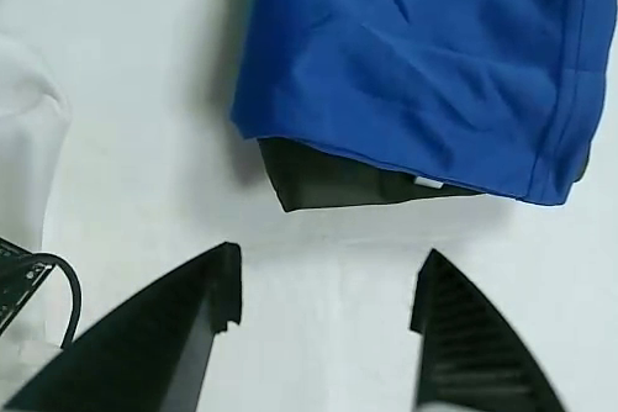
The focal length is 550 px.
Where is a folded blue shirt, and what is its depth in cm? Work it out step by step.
Pixel: (420, 35)
Edge pixels: (244, 49), (607, 60)
Size in pixels = √((607 − 244)² + (60 − 49)²) = 363 px
Real size ≈ 16.4 cm
Depth = focal length × real size / size in pixels = 550 × 16.4 / 363 = 24.8 cm
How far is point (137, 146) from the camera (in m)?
0.318
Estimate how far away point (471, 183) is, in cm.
25.2
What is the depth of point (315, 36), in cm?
25.0
